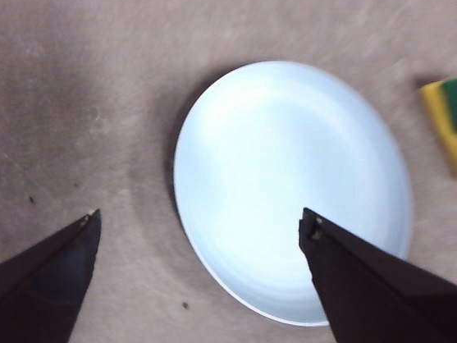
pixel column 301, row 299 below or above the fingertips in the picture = below
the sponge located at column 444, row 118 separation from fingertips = 13 inches
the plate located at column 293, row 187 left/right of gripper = right
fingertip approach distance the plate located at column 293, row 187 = 6 inches
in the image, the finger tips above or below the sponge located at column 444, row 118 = below
